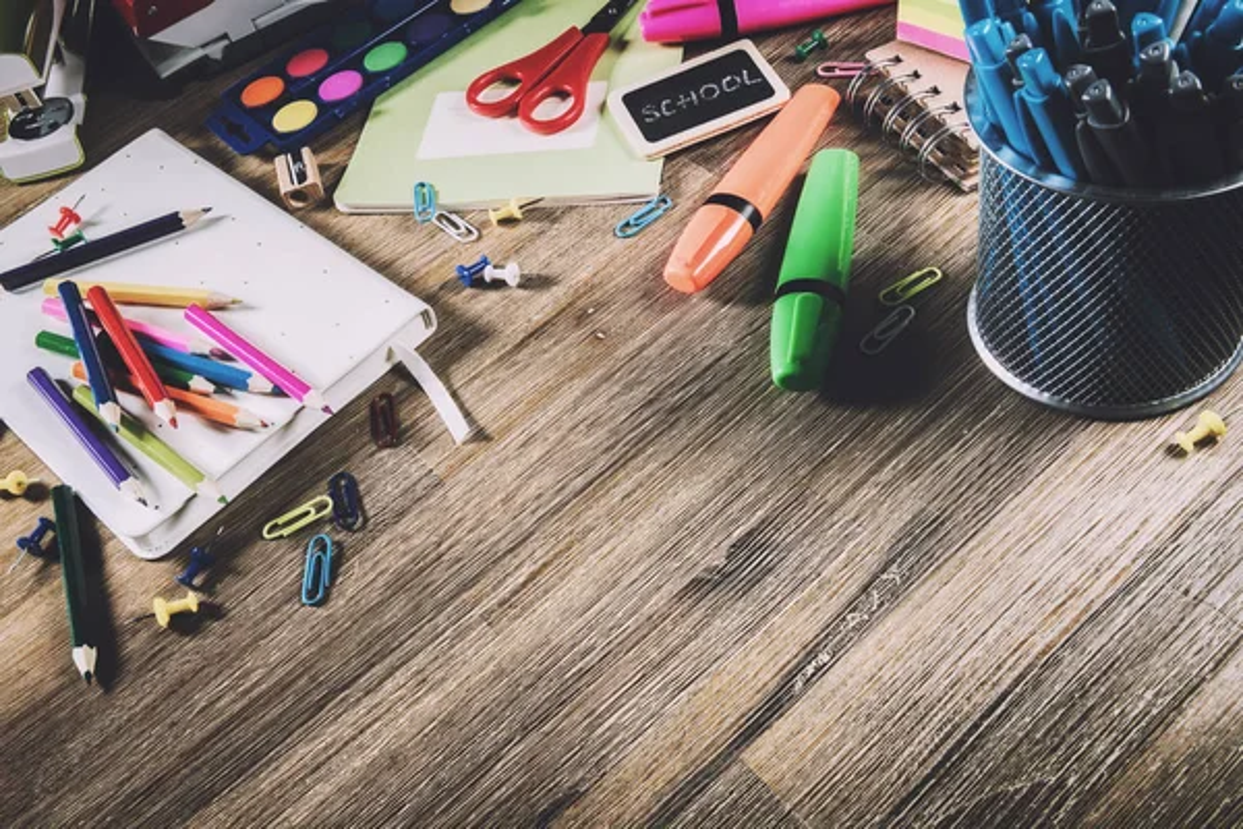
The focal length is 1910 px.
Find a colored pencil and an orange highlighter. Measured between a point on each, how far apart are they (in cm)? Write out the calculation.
Colored pencil: at (73, 581), depth ≈ 72.6 cm
Orange highlighter: at (750, 189), depth ≈ 79.0 cm
Difference in the image plane ≈ 30.5 cm
Depth difference = 79.0 - 72.6 = 6.4 cm
Distance = √(difference in the image plane² + depth difference²) = √(30.5² + 6.4²) = 31.2 cm
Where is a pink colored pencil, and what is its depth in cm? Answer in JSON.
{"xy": [143, 330], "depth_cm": 78.1}
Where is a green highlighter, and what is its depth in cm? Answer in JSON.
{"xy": [815, 272], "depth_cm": 75.4}
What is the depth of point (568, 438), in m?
0.75
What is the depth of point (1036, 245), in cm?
67.5
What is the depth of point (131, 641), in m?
0.72
